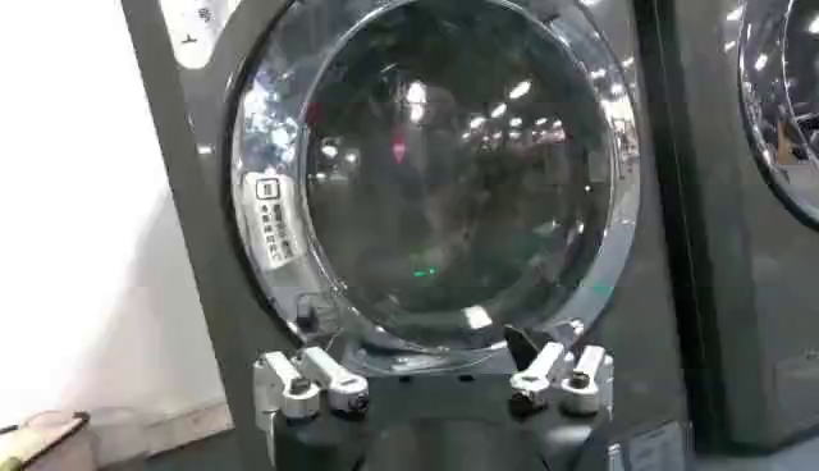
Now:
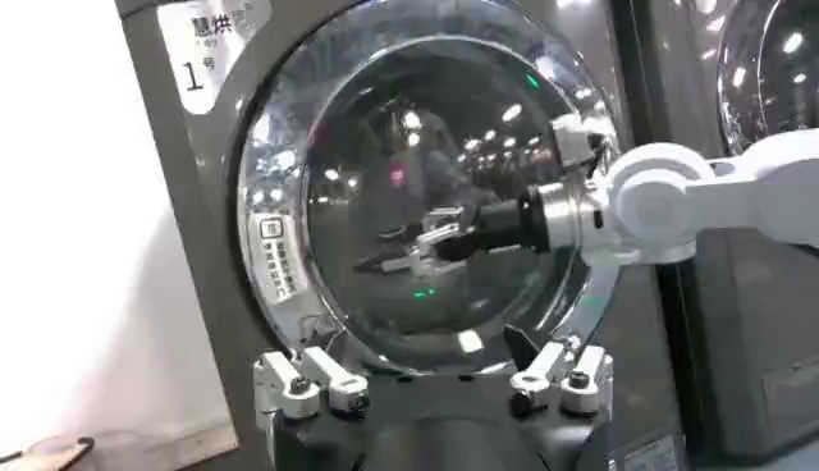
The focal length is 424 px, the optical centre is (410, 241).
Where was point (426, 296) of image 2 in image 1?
[427, 275]
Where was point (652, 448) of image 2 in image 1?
[657, 434]
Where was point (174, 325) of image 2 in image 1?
[172, 303]
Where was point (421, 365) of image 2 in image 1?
[421, 340]
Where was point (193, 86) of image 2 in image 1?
[188, 39]
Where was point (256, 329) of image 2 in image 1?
[249, 296]
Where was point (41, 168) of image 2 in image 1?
[39, 139]
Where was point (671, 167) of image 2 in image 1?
moved
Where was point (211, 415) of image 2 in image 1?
[207, 395]
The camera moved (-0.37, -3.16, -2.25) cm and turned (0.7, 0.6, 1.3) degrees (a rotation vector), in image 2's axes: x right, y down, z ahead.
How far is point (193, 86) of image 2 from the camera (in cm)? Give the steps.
Match in image 1: (188, 39)
Lens distortion: small
Corrected for the turn = (188, 39) rotated by (-0.7, -0.6, -1.3) degrees = (179, 49)
Shift in y = 49 − 86 = -37 px
Pixels from centre = 49 − 241 = -192 px
Depth = (focal length × move down − pixels from centre × move ahead) / shift = (424 × (-3.16) − (-192) × (-2.25)) / (-37) = (-1339.84 − 432) / (-37) = -1771.84 / (-37) = 47.9 cm
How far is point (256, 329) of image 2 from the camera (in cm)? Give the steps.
Match in image 1: (249, 296)
Lens distortion: small
Corrected for the turn = (249, 296) rotated by (-0.7, -0.6, -1.3) degrees = (245, 305)
Shift in y = 305 − 329 = -24 px
Pixels from centre = 305 − 241 = 64 px
Depth = (focal length × move down − pixels from centre × move ahead) / shift = (424 × (-3.16) − 64 × (-2.25)) / (-24) = (-1339.84 − (-144)) / (-24) = -1195.84 / (-24) = 49.8 cm
